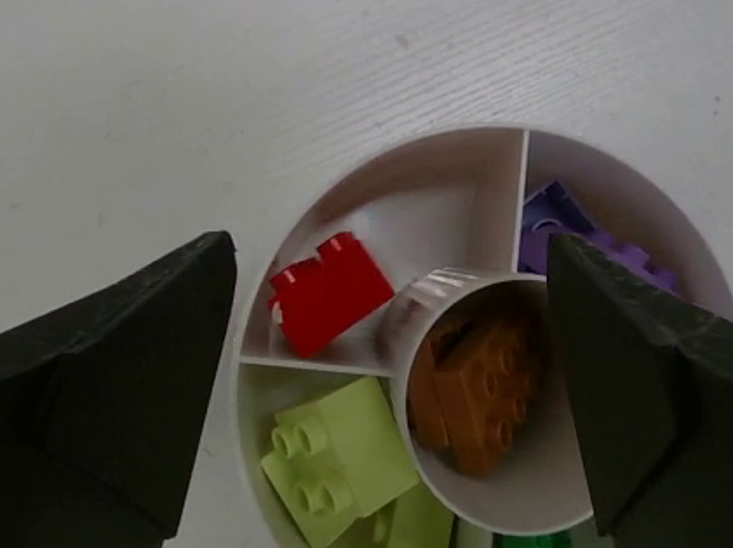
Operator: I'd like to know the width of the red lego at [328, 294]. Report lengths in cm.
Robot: 3.1 centimetres
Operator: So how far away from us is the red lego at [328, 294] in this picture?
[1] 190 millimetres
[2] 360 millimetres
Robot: [1] 190 millimetres
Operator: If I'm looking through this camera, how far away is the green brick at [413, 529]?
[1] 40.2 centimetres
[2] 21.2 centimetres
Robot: [2] 21.2 centimetres
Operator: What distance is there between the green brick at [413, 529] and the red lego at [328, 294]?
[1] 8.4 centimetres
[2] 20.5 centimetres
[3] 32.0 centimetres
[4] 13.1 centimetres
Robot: [1] 8.4 centimetres
